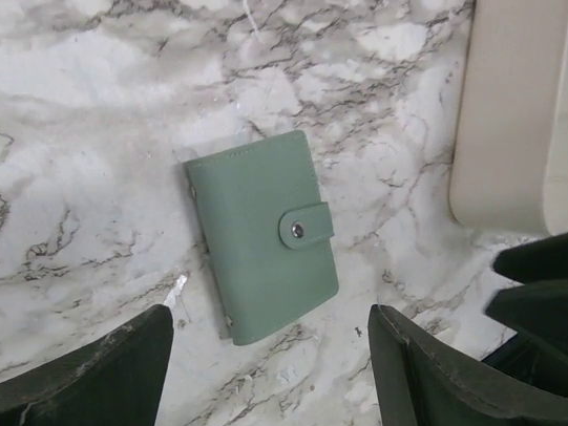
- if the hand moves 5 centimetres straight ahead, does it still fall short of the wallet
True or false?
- True
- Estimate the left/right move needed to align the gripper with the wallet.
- My estimate is 0.9 centimetres left.
